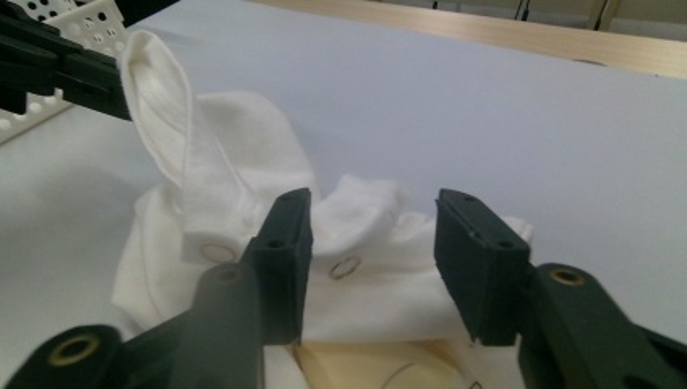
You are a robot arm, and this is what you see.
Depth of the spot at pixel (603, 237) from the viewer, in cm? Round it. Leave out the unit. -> 18
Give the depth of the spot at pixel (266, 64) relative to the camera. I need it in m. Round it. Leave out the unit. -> 0.36
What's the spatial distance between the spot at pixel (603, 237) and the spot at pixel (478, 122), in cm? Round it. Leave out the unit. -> 11
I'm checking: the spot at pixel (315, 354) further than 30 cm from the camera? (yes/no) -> no
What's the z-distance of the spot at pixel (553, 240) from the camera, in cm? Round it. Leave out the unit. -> 18
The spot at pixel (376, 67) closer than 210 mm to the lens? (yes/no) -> no
